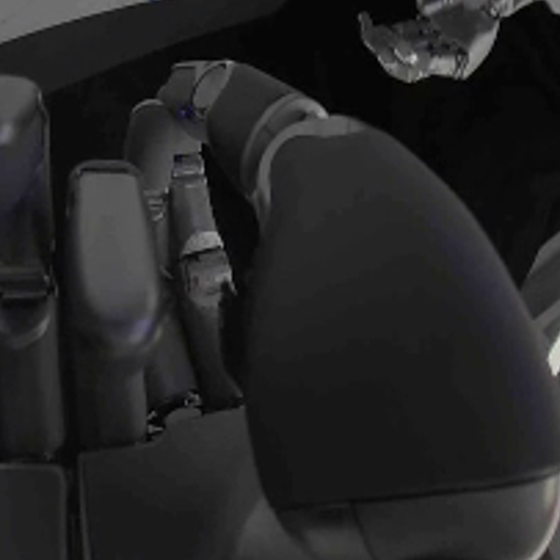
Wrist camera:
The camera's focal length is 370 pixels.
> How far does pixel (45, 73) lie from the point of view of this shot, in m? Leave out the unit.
0.292
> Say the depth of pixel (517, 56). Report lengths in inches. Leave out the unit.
37.2
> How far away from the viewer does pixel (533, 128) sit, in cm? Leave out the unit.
104.3
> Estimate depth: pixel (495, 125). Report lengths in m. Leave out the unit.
0.981
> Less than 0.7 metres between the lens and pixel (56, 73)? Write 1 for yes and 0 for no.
1
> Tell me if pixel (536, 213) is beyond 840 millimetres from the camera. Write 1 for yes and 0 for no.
1
